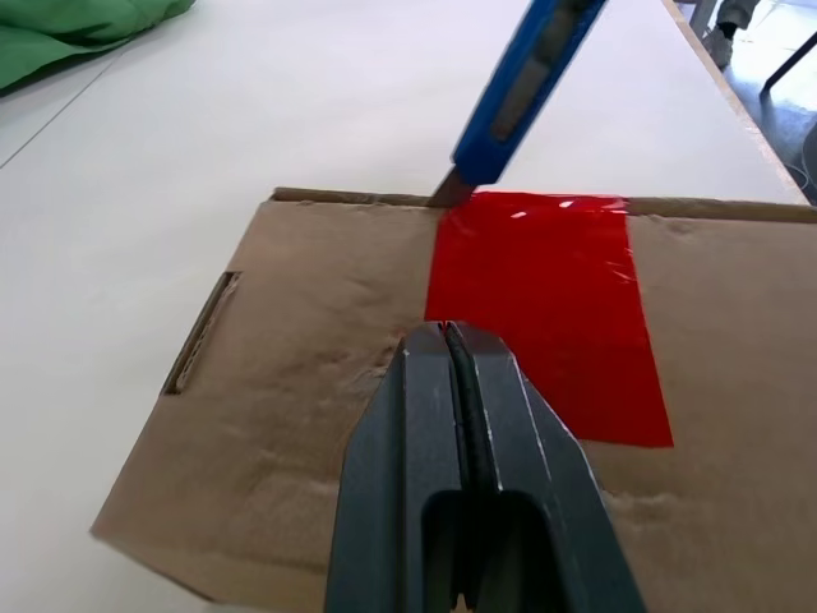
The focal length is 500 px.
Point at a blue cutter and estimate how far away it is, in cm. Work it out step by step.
Position in the image: (524, 90)
Opposite edges: (487, 87), (536, 113)
Apparent size = sqrt((536 - 487)^2 + (113 - 87)^2) = 55 px
Actual size: about 1.3 cm
Distance = focal length * actual size / apparent size = 500 * 1.3 / 55 = 11.8 cm
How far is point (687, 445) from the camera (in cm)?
9.5
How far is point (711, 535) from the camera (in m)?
0.085
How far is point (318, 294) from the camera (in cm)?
12.3
